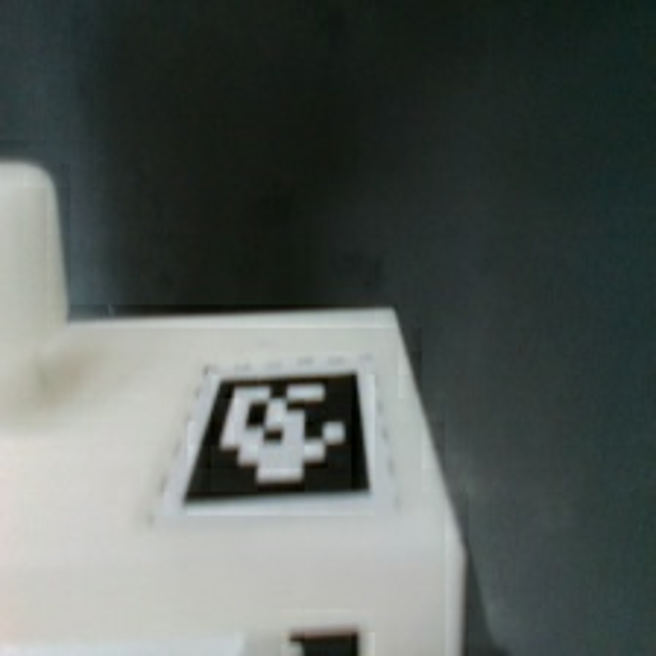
How much distance separates the camera from point 628,475? Tell me briefly.
Answer:
14.2 centimetres or so.
How far off is point 431,323 from whoever took this picture? Tell me briefly.
Answer:
About 13.5 centimetres.
How far back from the lens is point 267,139? Tell me briefly.
Answer:
12.7 centimetres from the camera.
What depth would a depth sensor at the camera report for point 484,373? Tell me briefly.
Answer:
Its depth is about 13.7 centimetres.
Need depth of point 423,402 from the camera. Tell me briefly.
Answer:
Maybe 13.9 centimetres.
How far does the camera sit from point 36,112? Tell me briefly.
Answer:
About 12.6 centimetres.
Estimate the true distance between point 628,475 and point 431,323. Tell me briefly.
Answer:
Looks like 6.7 centimetres.
